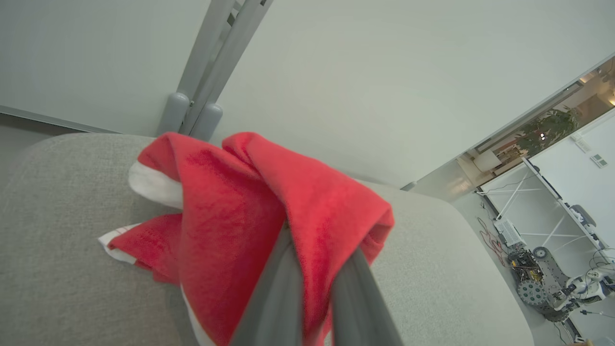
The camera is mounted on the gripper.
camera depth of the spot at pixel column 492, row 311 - 19.3 inches.
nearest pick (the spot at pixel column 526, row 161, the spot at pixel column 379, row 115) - The spot at pixel column 379, row 115.
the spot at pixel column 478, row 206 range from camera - 118.0 inches.
